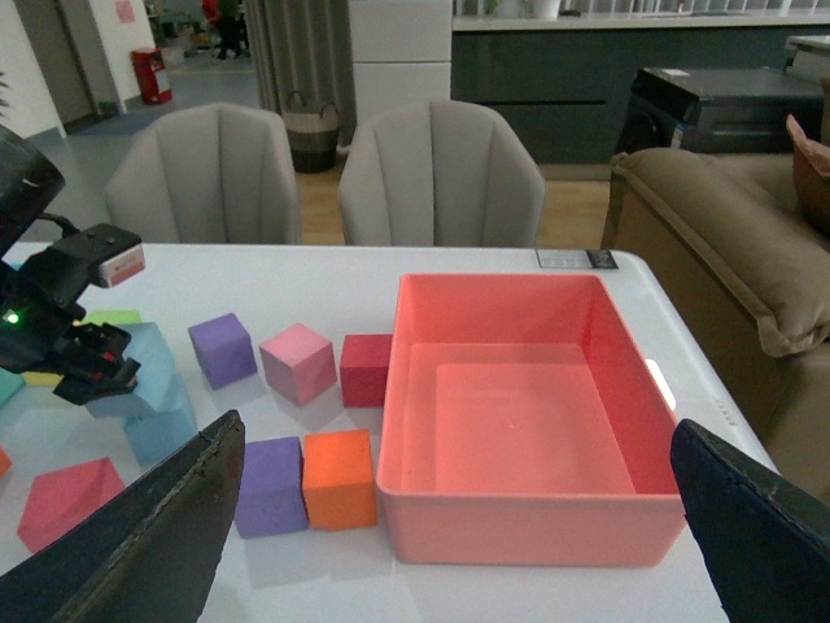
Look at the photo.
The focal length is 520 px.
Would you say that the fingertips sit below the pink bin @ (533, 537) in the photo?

no

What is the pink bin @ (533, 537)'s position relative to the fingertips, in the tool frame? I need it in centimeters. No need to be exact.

right: 8 / down: 28 / forward: 18

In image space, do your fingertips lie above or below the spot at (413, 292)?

below

